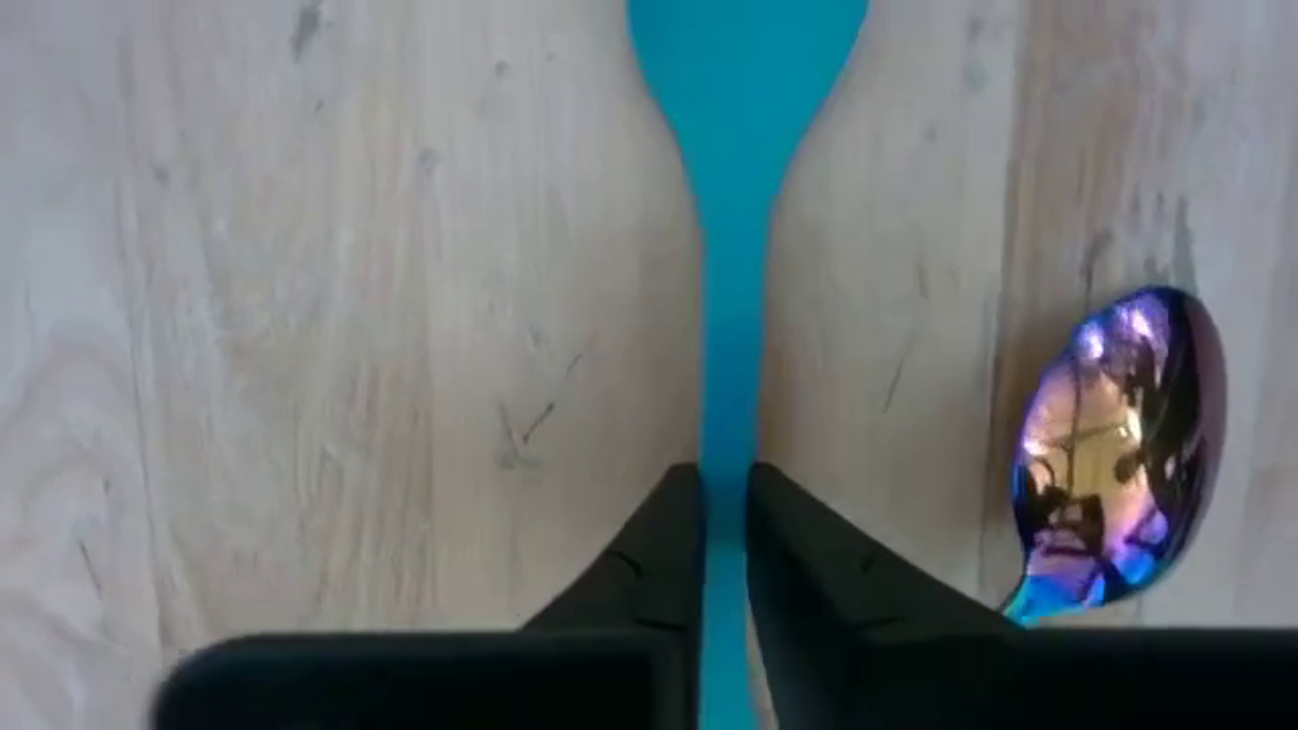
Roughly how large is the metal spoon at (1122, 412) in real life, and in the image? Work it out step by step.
Physical size ≈ 4.3 cm
Opposite edges: (1103, 603), (1134, 294)
Apparent size = √((1134 − 1103)² + (603 − 294)²) = 311 px
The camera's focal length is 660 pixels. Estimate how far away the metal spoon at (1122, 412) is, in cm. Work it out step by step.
Depth = focal length × physical size / apparent size = 660 × 4.3 / 311 = 9.1 cm
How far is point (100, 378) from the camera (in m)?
0.09
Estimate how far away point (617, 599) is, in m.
0.06
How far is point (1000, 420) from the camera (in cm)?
9.3
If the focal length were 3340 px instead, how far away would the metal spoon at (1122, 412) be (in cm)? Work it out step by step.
Depth = focal length × physical size / apparent size = 3340 × 4.3 / 311 = 46.2 cm
